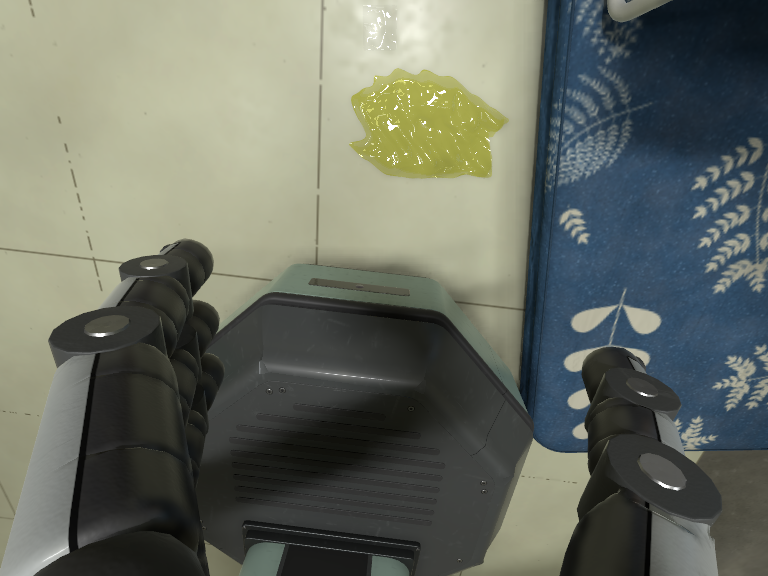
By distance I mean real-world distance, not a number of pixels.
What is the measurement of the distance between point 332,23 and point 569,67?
0.995ft

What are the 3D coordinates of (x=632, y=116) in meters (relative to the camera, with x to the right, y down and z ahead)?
(0.289, -0.200, 0.426)

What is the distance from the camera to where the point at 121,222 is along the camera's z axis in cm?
61.7

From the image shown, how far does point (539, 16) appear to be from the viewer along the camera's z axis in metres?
0.465

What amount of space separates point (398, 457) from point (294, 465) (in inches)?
5.28

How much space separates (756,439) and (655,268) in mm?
390

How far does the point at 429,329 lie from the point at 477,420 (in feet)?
0.417

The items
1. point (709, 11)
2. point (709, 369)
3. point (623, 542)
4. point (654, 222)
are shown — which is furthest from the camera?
point (709, 369)

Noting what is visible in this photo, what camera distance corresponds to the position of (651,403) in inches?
3.96

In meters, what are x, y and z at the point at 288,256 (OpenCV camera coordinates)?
(-0.163, -0.054, 0.623)

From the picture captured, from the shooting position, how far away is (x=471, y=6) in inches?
18.32

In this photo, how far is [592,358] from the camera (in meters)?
0.128

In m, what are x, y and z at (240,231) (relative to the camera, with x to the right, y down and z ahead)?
(-0.239, -0.094, 0.610)

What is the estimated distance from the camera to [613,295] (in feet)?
1.702

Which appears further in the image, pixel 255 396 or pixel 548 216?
pixel 548 216

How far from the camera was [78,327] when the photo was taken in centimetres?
6.9

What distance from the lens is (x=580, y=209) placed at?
0.474m

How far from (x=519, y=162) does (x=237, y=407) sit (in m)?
0.506

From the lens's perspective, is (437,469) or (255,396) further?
(437,469)

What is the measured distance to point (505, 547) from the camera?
906mm

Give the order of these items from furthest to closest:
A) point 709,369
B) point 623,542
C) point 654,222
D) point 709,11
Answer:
point 709,369, point 654,222, point 709,11, point 623,542

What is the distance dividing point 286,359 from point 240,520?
0.937 ft

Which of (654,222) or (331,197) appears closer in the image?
(654,222)
